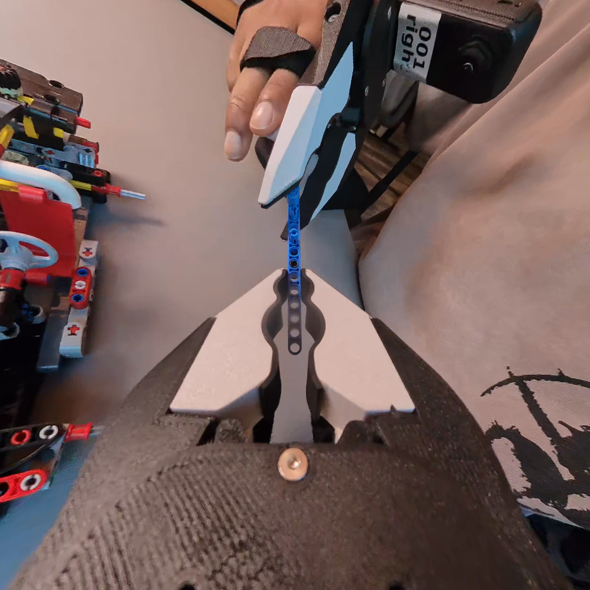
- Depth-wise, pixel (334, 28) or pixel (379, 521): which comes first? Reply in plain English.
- Pixel (379, 521) is closer to the camera.
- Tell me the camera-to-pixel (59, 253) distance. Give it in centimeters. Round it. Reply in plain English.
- About 14 centimetres from the camera.
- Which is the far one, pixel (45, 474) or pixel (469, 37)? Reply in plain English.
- Pixel (469, 37) is the more distant one.
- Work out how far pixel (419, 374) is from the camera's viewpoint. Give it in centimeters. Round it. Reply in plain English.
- Close to 7 centimetres.
